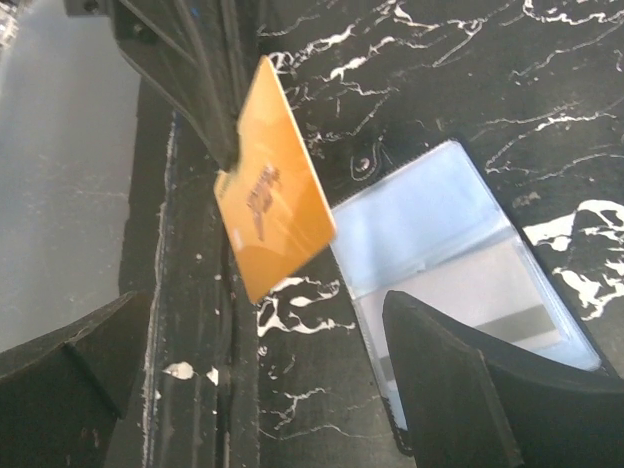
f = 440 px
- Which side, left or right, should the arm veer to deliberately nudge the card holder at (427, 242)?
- right
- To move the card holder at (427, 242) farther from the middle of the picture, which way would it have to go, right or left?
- right
